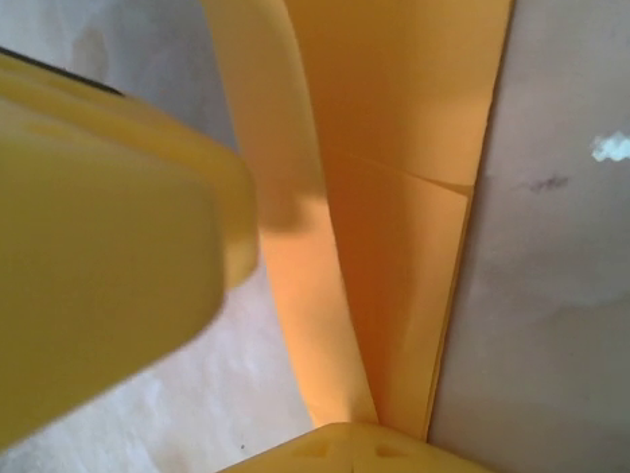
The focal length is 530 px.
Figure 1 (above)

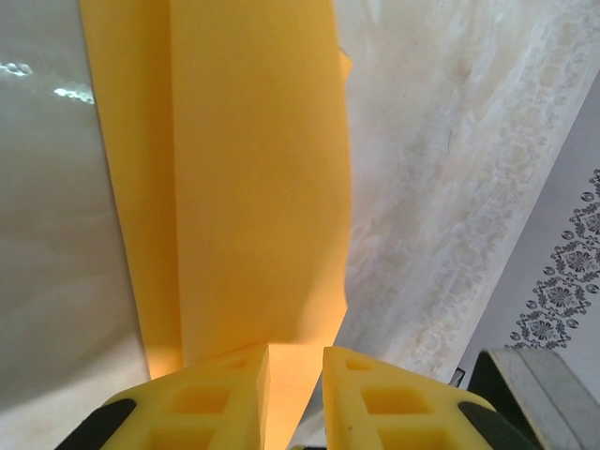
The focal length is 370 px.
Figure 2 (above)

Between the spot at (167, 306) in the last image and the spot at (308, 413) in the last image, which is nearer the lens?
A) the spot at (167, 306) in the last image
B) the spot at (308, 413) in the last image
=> A
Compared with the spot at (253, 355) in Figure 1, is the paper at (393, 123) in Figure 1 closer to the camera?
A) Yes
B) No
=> A
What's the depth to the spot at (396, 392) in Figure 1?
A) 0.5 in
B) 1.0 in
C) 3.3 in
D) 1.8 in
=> C
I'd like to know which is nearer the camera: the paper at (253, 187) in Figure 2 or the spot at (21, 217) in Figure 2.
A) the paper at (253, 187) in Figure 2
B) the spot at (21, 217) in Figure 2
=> B
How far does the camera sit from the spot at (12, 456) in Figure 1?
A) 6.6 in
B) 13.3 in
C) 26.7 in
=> B
